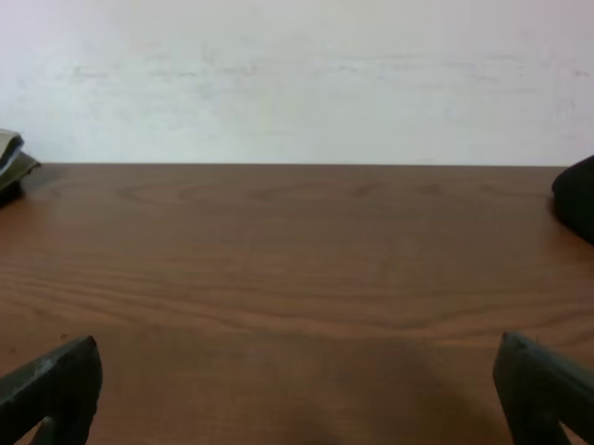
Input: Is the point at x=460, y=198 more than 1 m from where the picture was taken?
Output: No.
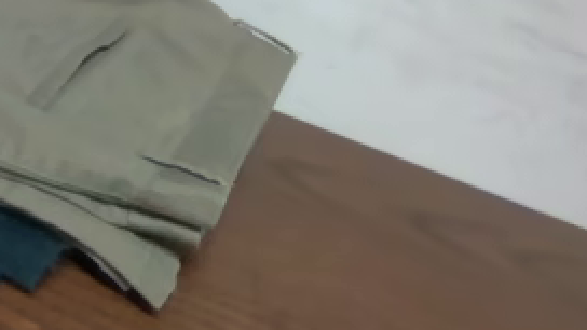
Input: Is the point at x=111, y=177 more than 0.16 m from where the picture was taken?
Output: Yes.
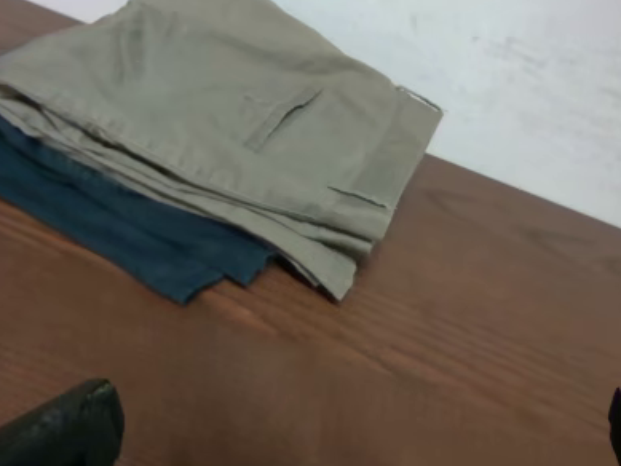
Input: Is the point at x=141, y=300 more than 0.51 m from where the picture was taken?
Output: No.
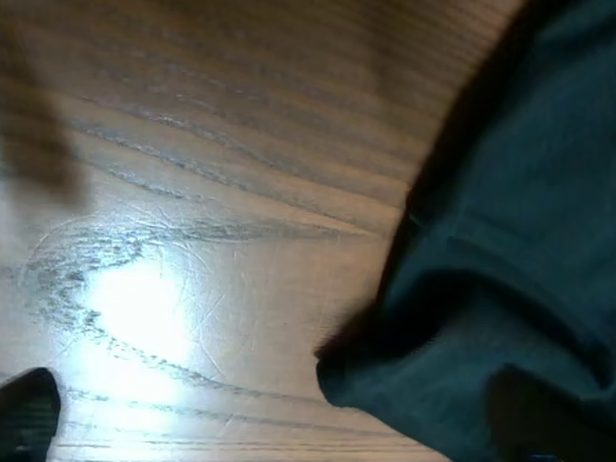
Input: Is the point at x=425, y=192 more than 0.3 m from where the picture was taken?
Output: No.
